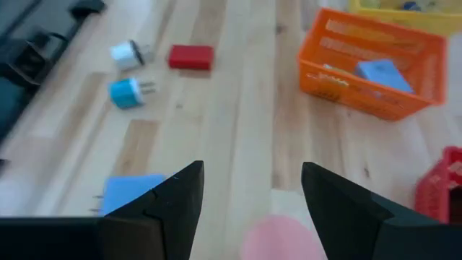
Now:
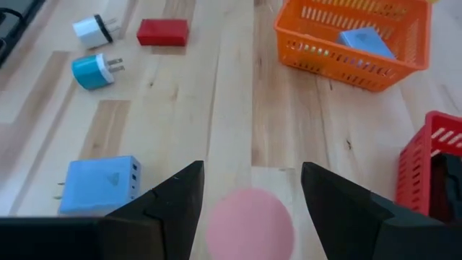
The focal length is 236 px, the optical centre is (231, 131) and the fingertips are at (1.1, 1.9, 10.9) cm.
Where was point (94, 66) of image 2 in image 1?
[129, 88]
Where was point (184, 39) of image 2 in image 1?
[209, 64]
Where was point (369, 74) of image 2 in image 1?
[385, 104]
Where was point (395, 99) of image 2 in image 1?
[410, 130]
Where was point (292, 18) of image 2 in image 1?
[312, 48]
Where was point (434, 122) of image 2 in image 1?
[452, 157]
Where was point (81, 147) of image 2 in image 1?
[114, 164]
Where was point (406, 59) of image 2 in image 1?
[421, 92]
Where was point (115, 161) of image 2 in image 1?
[147, 179]
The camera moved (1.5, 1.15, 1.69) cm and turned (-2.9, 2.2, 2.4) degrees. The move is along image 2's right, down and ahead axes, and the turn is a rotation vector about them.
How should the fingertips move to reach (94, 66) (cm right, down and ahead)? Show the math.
Same point in image 1: (129, 88)
Lens distortion: small
Corrected for the turn = (129, 88) rotated by (2.9, -2.2, -2.4) degrees = (115, 79)
Shift in x = 115 - 94 = 21 px
Pixels from centre = 115 - 231 = -116 px
Depth = (focal length · move right - pixels from centre · move ahead) / shift = (236 · 1.5 - (-116) · 1.69) / 21 = (354 - (-196.04)) / 21 = 550.04 / 21 = 26.2 cm
Right of the camera ≈ -15.3 cm
Down from the camera ≈ -7.4 cm
From the fingertips = (right, down, depth) - fingertips = (-15.3, -7.4, 26.2) - (1.1, 1.9, 10.9) = (-16.4, -9.3, 15.3) cm
Between the fingers? no
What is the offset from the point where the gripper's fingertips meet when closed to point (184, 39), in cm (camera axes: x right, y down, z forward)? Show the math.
Same point in image 1: (209, 64)
Lens distortion: small
Corrected for the turn = (209, 64) rotated by (2.9, -2.2, -2.4) degrees = (196, 52)
Shift in y = 52 - 39 = 13 px
Pixels from centre = 52 - 131 = -79 px
Depth = (focal length · move down - pixels from centre · move ahead) / shift = (236 · 1.15 - (-79) · 1.69) / 13 = (271.4 - (-133.51)) / 13 = 404.91 / 13 = 31.1 cm
Right of the camera = (x - centre x) · depth / focal length = (184 - 231) · 31.1 / 236 = -6.2 cm
Down from the camera = (y - centre y) · depth / focal length = (39 - 131) · 31.1 / 236 = -12.1 cm
From the fingertips = (right, down, depth) - fingertips = (-6.2, -12.1, 31.1) - (1.1, 1.9, 10.9) = (-7.3, -14.0, 20.2) cm
Between the fingers? no
